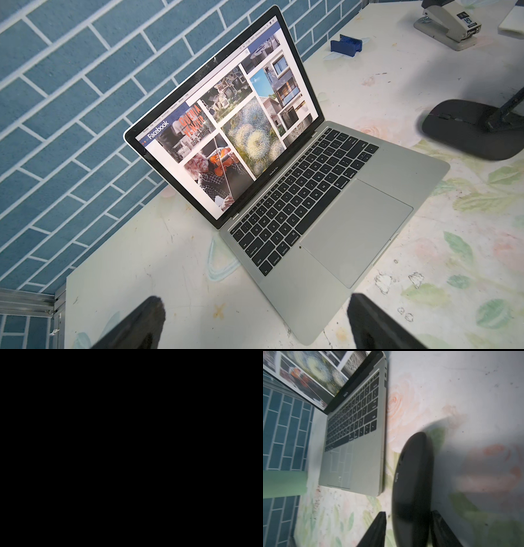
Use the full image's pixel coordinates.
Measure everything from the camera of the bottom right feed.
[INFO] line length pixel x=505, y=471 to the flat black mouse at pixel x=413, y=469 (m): 0.07
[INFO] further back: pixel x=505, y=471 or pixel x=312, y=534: pixel x=312, y=534
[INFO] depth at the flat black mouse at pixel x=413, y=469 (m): 0.09
